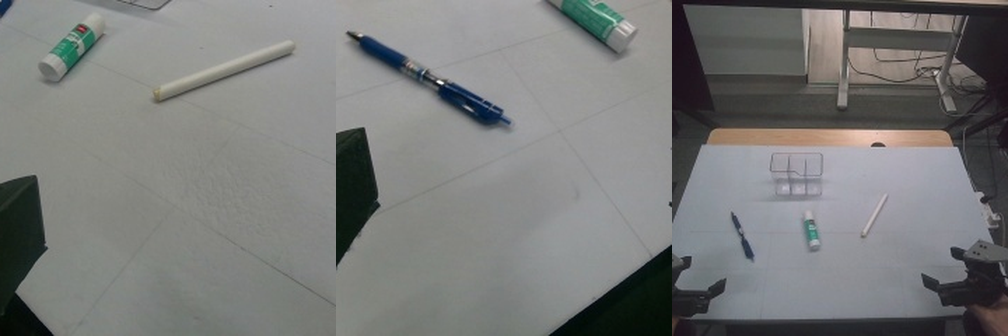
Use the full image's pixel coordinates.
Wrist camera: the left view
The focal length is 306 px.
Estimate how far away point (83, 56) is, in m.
0.342
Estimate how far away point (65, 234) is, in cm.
21.6
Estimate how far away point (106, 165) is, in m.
0.247
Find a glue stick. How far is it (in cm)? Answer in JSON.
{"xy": [72, 46], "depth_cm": 32.1}
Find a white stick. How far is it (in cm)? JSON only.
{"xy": [226, 72], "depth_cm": 28.6}
